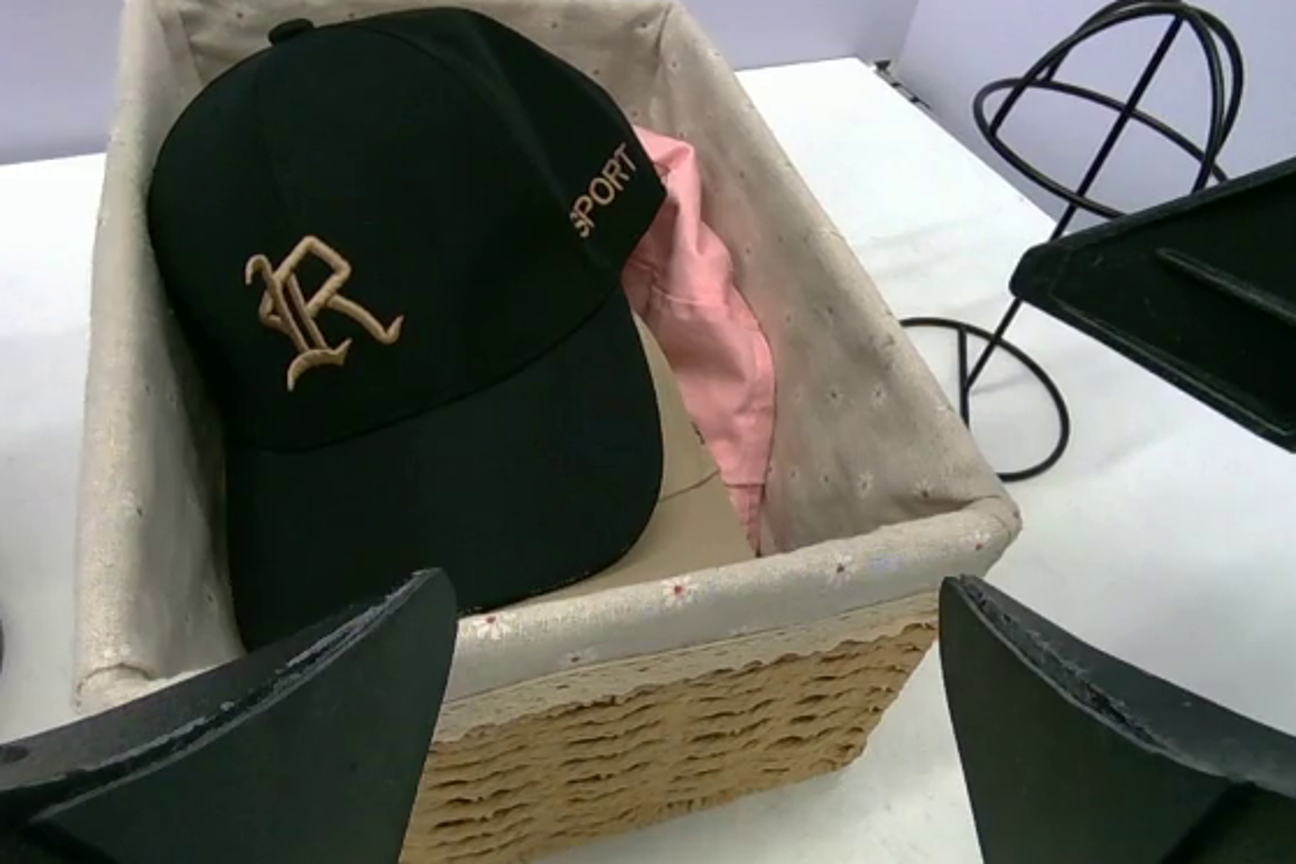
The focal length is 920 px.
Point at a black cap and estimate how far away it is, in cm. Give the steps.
Position in the image: (402, 207)
Edges: (194, 345), (620, 279)
Size in the image = sqrt((620 - 194)^2 + (345 - 279)^2) = 431 px
True size: about 14.9 cm
Depth = focal length * true size / size in the image = 920 * 14.9 / 431 = 31.8 cm
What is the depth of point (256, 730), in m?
0.088
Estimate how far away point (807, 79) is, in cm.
82.9
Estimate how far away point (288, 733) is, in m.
0.094
